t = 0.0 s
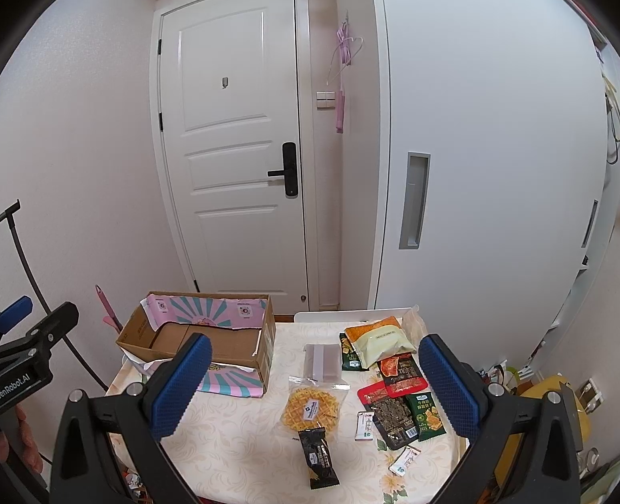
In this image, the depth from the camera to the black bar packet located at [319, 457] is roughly 26 cm.
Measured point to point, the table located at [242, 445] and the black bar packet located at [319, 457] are 13 cm apart.
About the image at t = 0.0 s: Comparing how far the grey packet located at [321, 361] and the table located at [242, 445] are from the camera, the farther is the grey packet.
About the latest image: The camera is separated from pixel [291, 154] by 114 cm.
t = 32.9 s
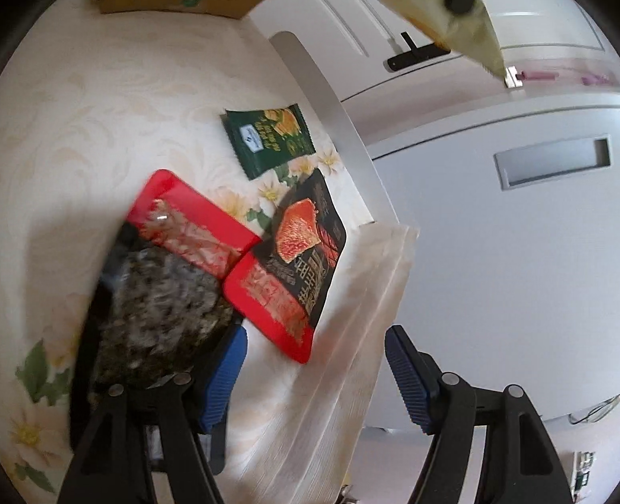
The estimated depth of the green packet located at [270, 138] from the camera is 19 cm.
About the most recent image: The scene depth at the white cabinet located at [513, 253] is 28 cm.
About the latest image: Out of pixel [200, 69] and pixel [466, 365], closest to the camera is pixel [200, 69].
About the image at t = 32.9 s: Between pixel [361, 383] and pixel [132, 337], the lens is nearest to pixel [132, 337].
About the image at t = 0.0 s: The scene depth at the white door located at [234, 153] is 115 cm.
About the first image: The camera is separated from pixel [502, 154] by 38 cm.
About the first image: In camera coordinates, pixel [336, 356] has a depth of 43 cm.
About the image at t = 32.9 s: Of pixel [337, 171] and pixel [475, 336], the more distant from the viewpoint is pixel [475, 336].
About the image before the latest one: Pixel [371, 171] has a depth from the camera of 48 cm.
